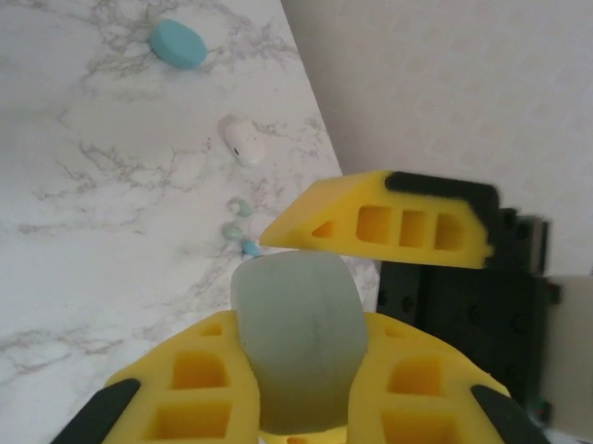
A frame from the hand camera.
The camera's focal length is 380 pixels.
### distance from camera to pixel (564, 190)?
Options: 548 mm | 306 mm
548 mm

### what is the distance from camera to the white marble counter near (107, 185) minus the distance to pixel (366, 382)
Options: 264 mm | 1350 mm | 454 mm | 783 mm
264 mm

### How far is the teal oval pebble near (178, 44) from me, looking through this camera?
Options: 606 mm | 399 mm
399 mm

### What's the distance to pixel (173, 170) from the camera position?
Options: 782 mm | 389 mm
389 mm

